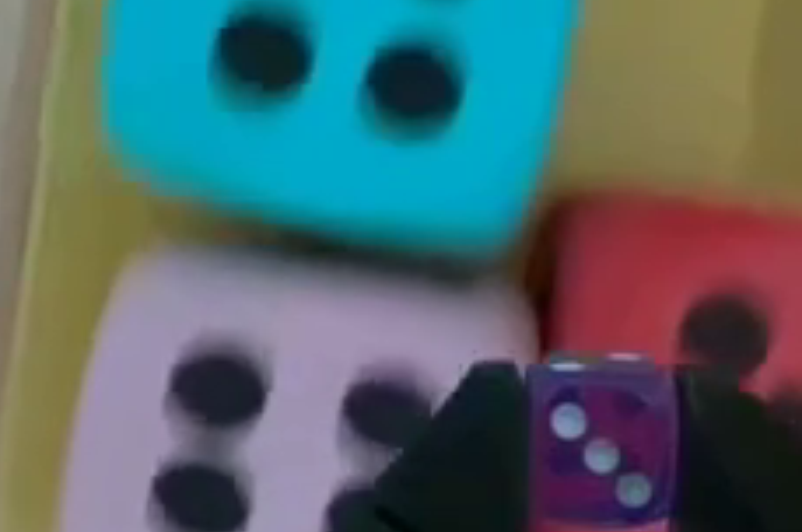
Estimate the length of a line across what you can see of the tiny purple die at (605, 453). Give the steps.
Real size ≈ 1.5 cm
Edges: (600, 359), (610, 527)
Size in the image = sqrt((610 - 600)^2 + (527 - 359)^2) = 168 px
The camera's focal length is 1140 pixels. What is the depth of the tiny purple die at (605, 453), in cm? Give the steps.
Distance from the camera = focal length * real size / size in the image = 1140 * 1.5 / 168 = 10.2 cm
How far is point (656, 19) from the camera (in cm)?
27.9
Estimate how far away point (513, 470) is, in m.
0.081
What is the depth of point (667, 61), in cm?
27.9
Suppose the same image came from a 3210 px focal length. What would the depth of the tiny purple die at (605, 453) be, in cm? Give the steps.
Distance from the camera = focal length * real size / size in the image = 3210 * 1.5 / 168 = 28.7 cm
